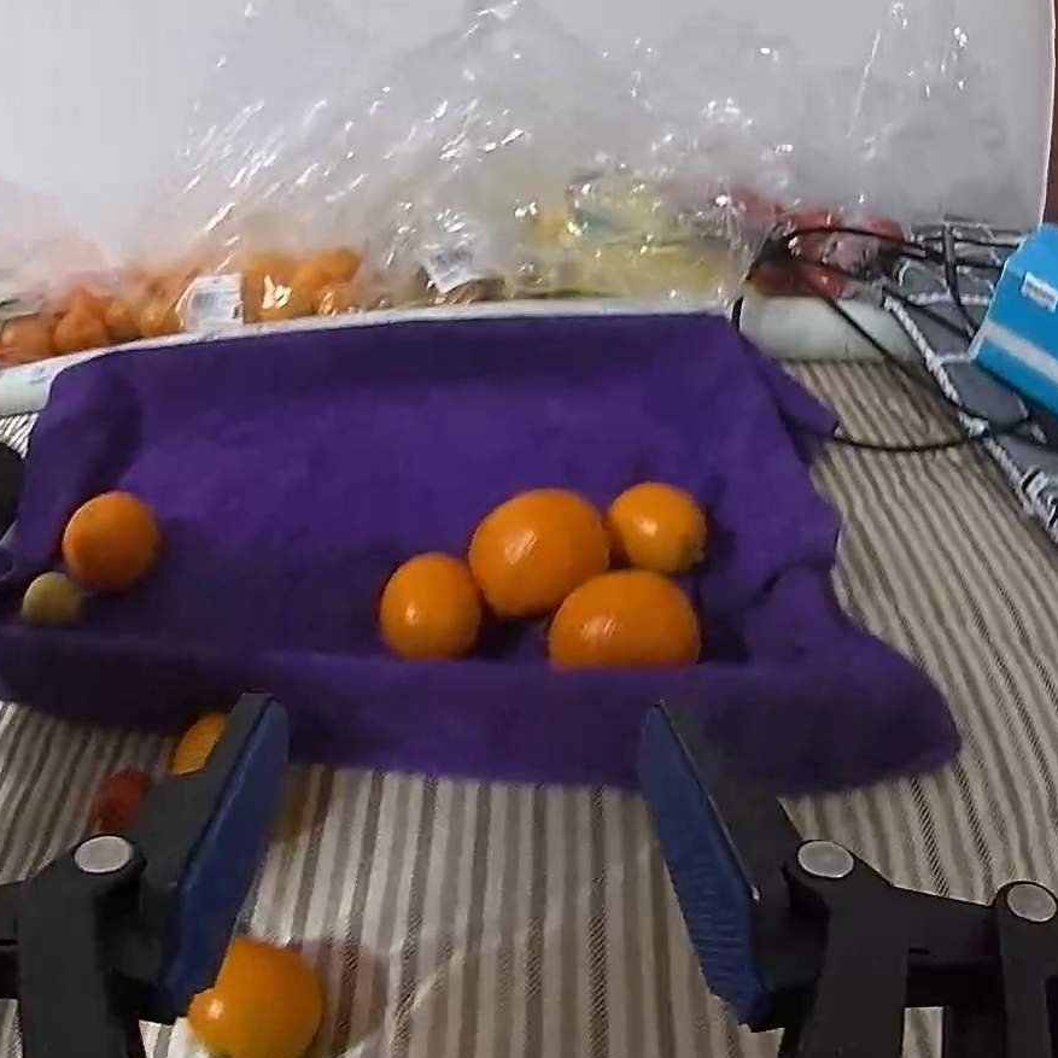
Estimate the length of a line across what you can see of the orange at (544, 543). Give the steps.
Physical size ≈ 4.2 cm
Opposite edges: (480, 590), (594, 509)
Size in the image = √((594 − 480)² + (590 − 509)²) = 140 px
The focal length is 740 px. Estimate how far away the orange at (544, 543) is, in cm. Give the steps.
Depth = focal length × physical size / size in the image = 740 × 4.2 / 140 = 22.2 cm
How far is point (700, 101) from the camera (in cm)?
35.2
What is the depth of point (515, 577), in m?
0.22
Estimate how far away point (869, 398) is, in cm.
32.0
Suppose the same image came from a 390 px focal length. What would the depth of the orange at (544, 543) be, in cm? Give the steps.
Depth = focal length × physical size / size in the image = 390 × 4.2 / 140 = 11.7 cm
